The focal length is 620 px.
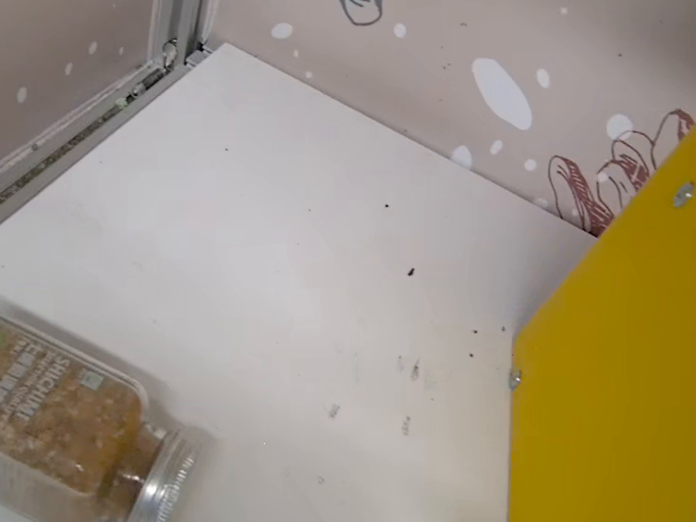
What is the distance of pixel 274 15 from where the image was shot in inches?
21.24

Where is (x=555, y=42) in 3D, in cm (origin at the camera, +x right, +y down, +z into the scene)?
(15.1, -15.0, 49.7)

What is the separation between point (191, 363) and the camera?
1.002 feet

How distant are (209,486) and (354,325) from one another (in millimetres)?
129

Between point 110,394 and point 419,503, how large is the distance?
158 millimetres

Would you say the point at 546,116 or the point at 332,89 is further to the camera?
the point at 332,89

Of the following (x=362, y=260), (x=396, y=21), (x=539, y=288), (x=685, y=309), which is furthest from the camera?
(x=396, y=21)

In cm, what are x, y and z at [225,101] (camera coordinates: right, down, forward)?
(-9.5, -11.1, 46.8)

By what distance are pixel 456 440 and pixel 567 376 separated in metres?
0.063

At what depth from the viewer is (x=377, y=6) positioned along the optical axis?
1.689 feet

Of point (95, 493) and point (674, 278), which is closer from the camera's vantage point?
point (95, 493)

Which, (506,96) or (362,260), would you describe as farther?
(506,96)

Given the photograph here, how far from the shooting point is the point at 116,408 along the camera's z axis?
8.74 inches

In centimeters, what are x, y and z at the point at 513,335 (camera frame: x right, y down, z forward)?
(10.1, 4.5, 40.8)

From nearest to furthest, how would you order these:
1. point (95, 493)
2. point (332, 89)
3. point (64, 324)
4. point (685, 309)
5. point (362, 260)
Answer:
point (95, 493), point (685, 309), point (64, 324), point (362, 260), point (332, 89)

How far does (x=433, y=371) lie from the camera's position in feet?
1.187

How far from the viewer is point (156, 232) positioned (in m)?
0.355

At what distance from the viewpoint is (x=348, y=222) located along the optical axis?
42.5 cm

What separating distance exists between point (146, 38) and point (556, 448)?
1.456 feet

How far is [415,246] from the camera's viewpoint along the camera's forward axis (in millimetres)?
433

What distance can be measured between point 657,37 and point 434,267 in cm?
22.5

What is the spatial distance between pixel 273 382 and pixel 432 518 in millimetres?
98

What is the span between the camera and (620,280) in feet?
1.013
